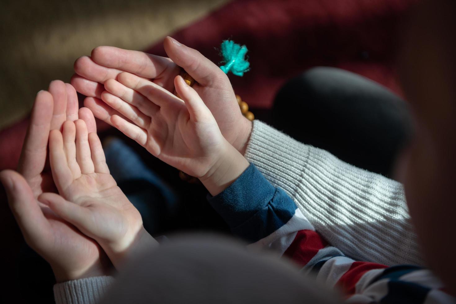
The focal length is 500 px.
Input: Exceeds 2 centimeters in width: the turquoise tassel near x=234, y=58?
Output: Yep
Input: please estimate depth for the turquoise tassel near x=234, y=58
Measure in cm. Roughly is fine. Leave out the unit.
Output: 49
